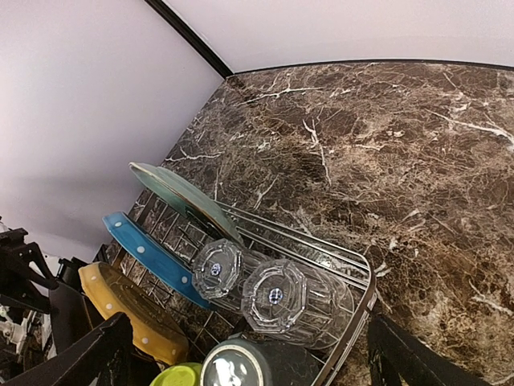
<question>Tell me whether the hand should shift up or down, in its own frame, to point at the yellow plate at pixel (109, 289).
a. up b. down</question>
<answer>b. down</answer>
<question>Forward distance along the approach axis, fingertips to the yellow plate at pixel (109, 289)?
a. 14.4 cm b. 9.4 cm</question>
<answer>a. 14.4 cm</answer>
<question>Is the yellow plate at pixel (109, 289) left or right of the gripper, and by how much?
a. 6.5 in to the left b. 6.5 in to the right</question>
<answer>a. 6.5 in to the left</answer>
